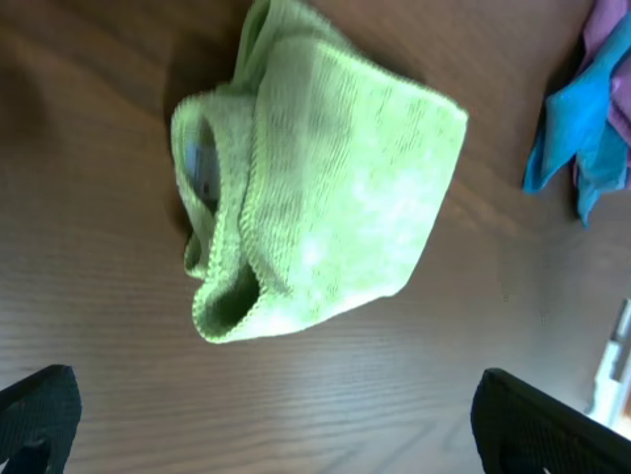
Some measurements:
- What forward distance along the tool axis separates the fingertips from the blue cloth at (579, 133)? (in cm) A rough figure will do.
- around 29 centimeters
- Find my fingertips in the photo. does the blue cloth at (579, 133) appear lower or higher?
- higher
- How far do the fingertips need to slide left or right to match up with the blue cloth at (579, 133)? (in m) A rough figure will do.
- right: 0.26 meters
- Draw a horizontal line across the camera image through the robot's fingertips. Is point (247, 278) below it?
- no
